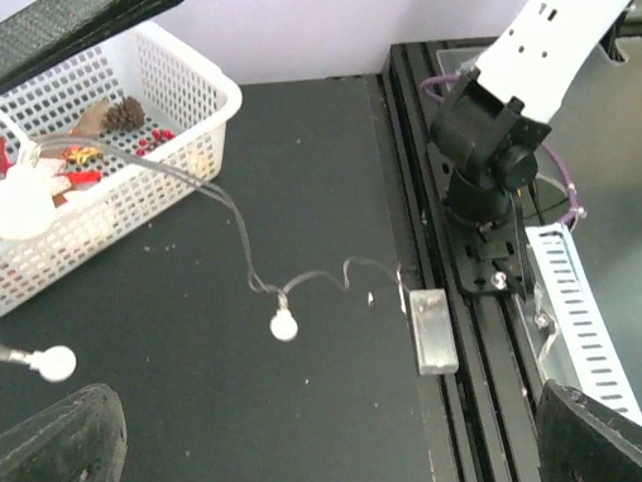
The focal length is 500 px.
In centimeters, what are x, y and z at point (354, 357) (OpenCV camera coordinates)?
(2.9, 10.1, 42.9)

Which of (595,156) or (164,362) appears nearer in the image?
(164,362)

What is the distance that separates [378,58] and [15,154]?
0.490 meters

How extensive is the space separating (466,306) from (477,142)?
0.508 ft

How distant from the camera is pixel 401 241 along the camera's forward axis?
0.510m

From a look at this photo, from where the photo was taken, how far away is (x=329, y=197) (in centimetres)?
53.9

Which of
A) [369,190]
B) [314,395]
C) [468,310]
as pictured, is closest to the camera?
[314,395]

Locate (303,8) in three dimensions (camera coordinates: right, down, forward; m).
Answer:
(-0.022, -0.309, 0.657)

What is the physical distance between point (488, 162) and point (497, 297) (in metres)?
0.138

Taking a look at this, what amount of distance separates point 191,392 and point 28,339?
0.167 meters

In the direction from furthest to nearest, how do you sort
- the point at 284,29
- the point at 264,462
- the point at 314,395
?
the point at 284,29 → the point at 314,395 → the point at 264,462

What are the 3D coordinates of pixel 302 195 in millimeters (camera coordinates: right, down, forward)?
(-20, -49, 542)

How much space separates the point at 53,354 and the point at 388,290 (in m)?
0.308

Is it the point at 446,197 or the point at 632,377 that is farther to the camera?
the point at 446,197

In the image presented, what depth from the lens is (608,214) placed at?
505 millimetres

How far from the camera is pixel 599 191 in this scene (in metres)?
0.523

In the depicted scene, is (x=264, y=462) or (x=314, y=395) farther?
(x=314, y=395)

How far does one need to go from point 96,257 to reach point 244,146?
0.682 ft

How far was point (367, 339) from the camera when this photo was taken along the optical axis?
43.8 cm

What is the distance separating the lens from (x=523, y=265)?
46.2 cm

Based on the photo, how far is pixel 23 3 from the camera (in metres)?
0.633

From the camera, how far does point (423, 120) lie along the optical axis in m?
0.602

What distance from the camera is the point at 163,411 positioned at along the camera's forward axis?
40.8 cm
